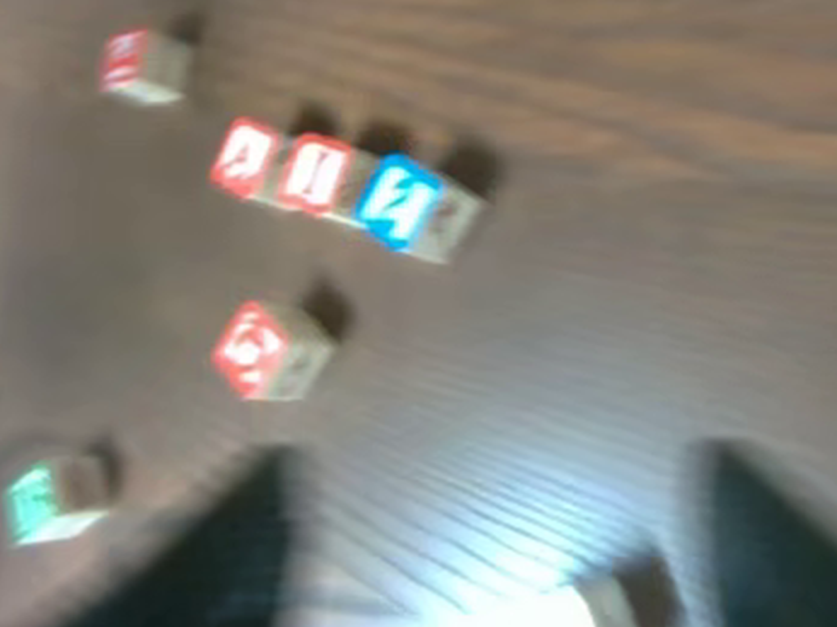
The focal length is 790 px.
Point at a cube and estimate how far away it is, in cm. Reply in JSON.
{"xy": [272, 352], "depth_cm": 31.2}
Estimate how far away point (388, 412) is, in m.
0.313
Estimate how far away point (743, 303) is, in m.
0.251
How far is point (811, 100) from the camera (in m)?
0.253
